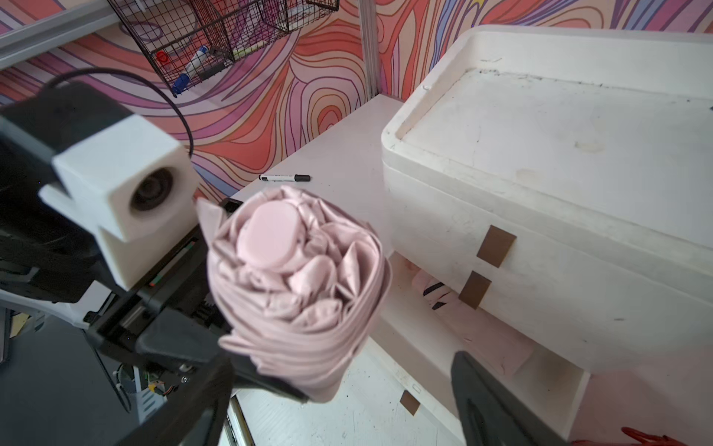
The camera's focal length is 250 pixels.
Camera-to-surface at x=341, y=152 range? 67.4 centimeters
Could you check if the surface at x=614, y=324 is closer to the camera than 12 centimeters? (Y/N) N
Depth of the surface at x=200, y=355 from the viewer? 11.7 centimeters
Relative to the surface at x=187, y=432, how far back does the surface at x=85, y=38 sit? 34.2 centimeters
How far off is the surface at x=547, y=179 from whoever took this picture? 20.1 centimeters
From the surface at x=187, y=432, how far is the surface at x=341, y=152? 64.8 centimeters
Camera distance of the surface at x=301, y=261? 8.1 centimeters
